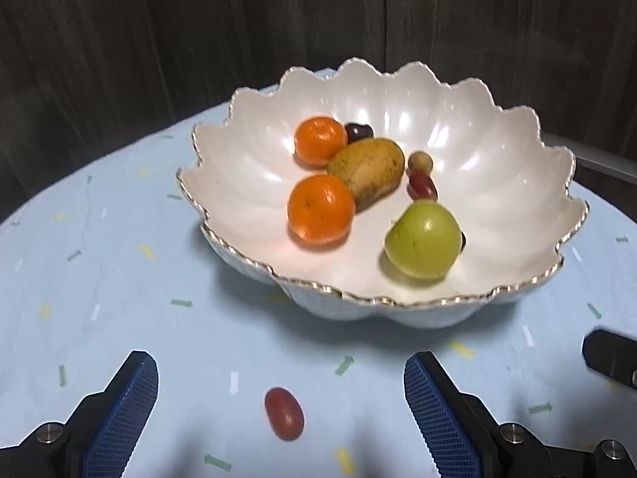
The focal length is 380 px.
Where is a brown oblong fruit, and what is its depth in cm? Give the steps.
Position in the image: (368, 172)
Edges: (351, 143), (388, 193)
Size in the image = sqrt((388 - 351)^2 + (193 - 143)^2) = 62 px
Physical size: about 4.8 cm
Distance = focal length * physical size / size in the image = 380 * 4.8 / 62 = 29.4 cm
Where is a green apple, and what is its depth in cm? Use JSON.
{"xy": [424, 239], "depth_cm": 20.7}
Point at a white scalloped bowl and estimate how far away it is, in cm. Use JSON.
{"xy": [503, 180], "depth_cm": 27.3}
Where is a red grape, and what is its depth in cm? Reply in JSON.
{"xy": [283, 412], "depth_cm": 18.5}
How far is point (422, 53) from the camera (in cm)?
43.7
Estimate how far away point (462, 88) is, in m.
0.305
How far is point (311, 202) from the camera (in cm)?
24.4
